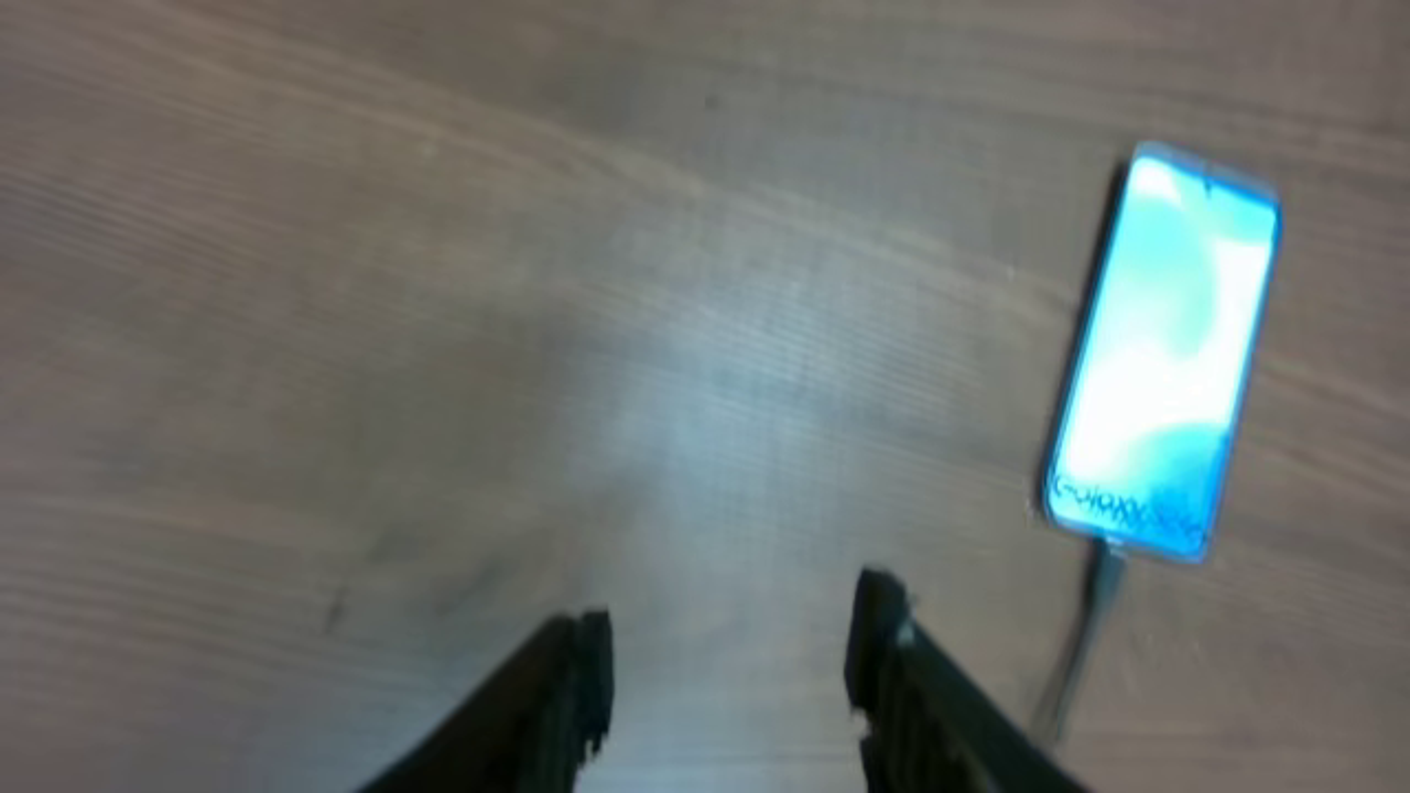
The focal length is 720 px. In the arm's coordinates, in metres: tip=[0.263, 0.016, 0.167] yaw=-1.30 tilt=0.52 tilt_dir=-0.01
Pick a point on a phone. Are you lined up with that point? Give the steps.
Phone: at (1157, 377)
Where the gripper would land: (628, 508)
Error right in the picture: about 0.214 m
Error up in the picture: about 0.054 m
Picture right, in the arm's axes = (cos(yaw), sin(yaw)) = (cos(-1.30), sin(-1.30)) = (0.267, -0.964)
Picture up, in the arm's axes = (-sin(yaw), cos(yaw)) = (0.964, 0.267)
Move = error right * picture right + error up * picture up = 0.214 * (0.267, -0.964) + 0.054 * (0.964, 0.267) = (0.109, -0.192) m
Target = tip + move = (0.263, 0.016) + (0.109, -0.192) = (0.372, -0.176) m
Length of the move = sqrt(0.109^2 + (-0.192)^2) = 0.221 m
Lined up (within 0.02 m)? 0.221 >= 0.02, so no
